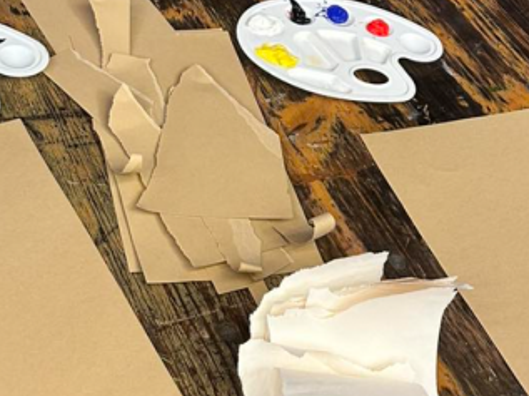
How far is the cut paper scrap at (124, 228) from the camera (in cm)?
88.1
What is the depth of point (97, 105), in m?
0.99
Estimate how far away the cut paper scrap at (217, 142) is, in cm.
94.3
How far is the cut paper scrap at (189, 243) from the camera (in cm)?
88.0
